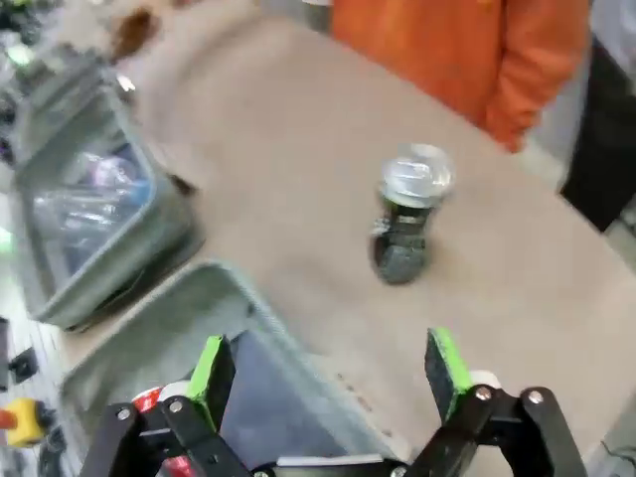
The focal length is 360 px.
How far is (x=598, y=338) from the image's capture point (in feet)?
0.922

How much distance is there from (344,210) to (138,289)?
0.834 feet

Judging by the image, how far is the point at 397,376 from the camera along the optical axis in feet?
1.001

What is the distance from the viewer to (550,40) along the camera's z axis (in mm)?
359

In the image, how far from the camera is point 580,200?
747 millimetres

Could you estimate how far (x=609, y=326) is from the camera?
0.929ft

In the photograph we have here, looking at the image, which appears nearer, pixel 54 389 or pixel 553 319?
pixel 553 319

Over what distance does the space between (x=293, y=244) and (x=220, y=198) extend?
0.121 m

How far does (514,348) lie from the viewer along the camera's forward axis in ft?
0.975

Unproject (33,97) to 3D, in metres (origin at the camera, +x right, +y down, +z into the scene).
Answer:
(-0.657, -0.339, 0.592)

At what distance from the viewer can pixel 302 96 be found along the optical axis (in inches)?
19.84

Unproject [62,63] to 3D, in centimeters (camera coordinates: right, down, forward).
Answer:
(-154.2, -109.4, 157.4)

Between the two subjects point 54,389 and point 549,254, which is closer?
point 549,254

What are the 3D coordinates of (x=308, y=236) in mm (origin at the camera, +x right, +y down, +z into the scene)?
(-11, -10, 388)

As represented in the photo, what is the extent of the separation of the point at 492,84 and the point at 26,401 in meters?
0.924

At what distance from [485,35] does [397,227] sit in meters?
0.350

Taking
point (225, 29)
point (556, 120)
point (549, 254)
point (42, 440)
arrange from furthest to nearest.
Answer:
point (556, 120)
point (225, 29)
point (42, 440)
point (549, 254)

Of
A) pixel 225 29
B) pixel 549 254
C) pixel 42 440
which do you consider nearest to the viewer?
pixel 549 254

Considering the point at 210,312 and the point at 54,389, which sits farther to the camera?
the point at 54,389

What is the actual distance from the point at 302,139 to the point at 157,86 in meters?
0.361

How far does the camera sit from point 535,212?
359 millimetres

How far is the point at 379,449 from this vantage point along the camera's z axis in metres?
0.209

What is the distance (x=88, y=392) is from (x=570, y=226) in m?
0.543
